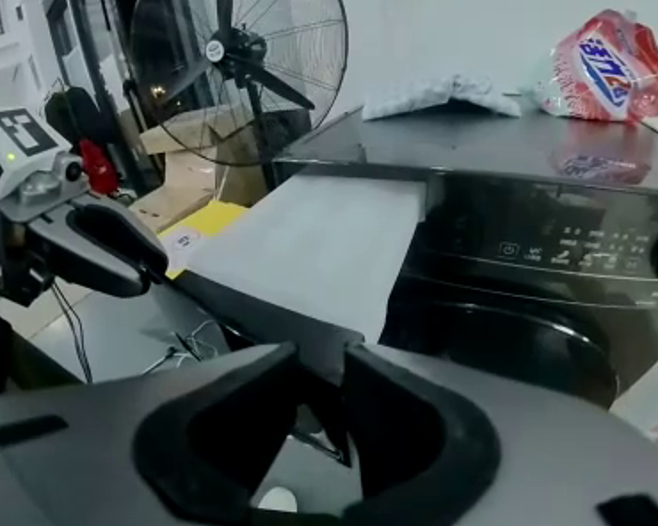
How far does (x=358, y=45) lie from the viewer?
751 mm

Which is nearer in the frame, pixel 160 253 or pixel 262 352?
pixel 262 352

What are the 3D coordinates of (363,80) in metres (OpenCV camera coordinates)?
(0.131, -0.661, 0.835)

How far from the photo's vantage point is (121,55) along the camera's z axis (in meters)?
1.454

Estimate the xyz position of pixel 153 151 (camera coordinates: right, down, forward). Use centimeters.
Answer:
(-96.8, -58.0, 122.6)

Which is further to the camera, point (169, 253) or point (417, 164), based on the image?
point (169, 253)

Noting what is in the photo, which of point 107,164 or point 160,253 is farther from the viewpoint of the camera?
point 107,164

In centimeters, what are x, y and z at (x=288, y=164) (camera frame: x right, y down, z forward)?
(-5.3, -12.9, 33.2)

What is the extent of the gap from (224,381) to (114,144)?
3238 mm

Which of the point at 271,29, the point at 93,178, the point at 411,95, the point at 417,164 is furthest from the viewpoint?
the point at 93,178

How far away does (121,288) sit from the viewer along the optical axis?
0.174m

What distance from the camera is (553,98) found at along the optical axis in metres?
0.312

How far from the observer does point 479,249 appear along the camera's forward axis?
0.846 ft

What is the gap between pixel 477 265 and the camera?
270 mm

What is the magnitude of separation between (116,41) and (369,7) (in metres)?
2.233

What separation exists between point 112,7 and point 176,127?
163.6 cm

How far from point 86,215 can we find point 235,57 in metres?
0.740

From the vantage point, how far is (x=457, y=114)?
37.2 centimetres

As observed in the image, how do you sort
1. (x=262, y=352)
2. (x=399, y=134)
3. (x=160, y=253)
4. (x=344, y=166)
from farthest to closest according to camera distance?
(x=399, y=134)
(x=344, y=166)
(x=160, y=253)
(x=262, y=352)

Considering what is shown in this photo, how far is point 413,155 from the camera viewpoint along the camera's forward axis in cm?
26.3

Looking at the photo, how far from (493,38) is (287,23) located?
64.7cm

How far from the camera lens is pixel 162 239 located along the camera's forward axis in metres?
0.797

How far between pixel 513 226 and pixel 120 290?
0.341 meters
